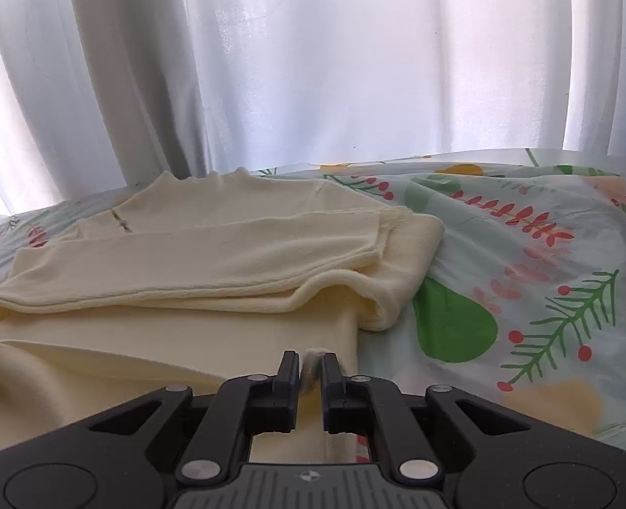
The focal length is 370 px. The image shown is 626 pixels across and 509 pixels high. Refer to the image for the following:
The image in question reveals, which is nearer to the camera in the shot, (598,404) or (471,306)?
(598,404)

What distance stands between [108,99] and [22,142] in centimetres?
25.1

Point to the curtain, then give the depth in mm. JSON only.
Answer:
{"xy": [306, 63], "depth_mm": 427}

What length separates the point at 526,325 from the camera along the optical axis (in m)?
0.209

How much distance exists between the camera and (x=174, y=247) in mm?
328

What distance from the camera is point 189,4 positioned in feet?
1.228

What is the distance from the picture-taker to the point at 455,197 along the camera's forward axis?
0.345 m

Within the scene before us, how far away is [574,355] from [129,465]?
0.749 ft

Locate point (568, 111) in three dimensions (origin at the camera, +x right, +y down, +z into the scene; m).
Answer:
(0.342, -0.198, 0.384)

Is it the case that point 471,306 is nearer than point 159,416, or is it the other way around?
point 159,416

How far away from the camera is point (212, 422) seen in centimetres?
7.0

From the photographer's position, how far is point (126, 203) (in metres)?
0.436

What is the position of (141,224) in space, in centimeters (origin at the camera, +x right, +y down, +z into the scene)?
(-19.8, -3.6, 39.6)

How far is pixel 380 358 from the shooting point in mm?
209

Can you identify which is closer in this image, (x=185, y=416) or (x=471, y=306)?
(x=185, y=416)

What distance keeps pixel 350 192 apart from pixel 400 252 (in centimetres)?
11.9

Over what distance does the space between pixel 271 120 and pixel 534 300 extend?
0.396 meters

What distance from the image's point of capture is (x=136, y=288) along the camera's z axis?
10.78 inches

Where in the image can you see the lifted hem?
(57,360)
